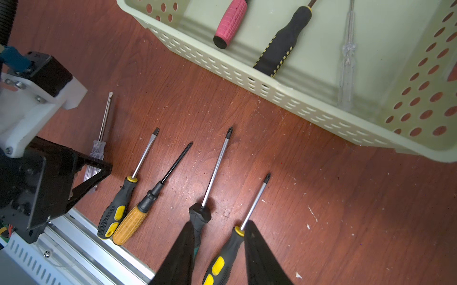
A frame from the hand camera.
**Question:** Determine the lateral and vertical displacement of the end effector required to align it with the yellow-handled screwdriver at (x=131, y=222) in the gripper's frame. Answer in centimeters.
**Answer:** left by 11.9, down by 9.4

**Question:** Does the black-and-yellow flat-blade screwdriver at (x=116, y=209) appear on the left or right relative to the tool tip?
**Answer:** left

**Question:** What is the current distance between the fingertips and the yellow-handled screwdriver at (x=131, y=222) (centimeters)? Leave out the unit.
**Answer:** 17.1

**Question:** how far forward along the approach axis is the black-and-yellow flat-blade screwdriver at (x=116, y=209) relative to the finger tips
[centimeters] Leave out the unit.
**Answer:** 8.8

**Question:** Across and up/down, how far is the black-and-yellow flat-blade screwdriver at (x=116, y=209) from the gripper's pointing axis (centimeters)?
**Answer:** left by 14.2, down by 8.3

